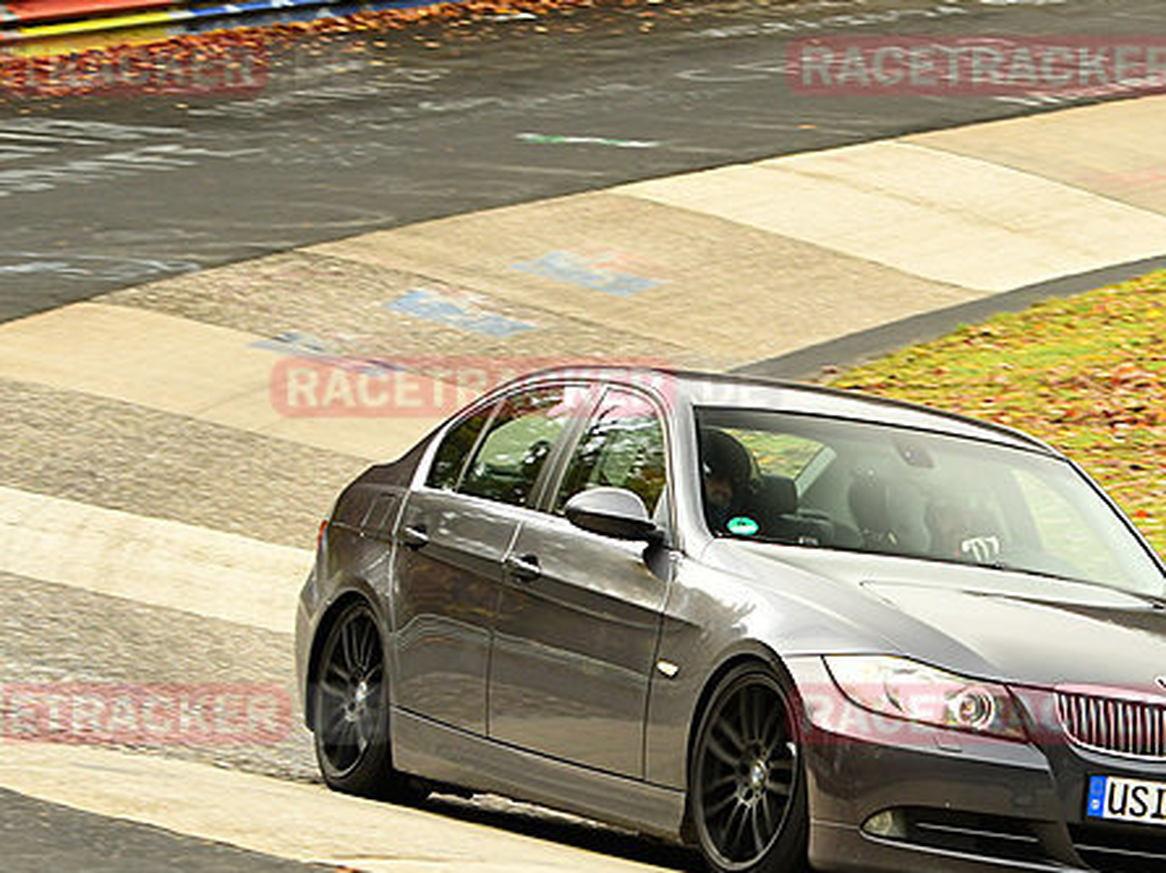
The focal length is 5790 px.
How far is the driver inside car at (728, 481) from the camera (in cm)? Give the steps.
Edge pixels: (716, 429), (727, 532)
True size ≈ 32.3 cm
Size in pixels = sqrt((727 - 716)^2 + (532 - 429)^2) = 104 px
Depth = focal length * true size / size in pixels = 5790 * 32.3 / 104 = 1798.2 cm
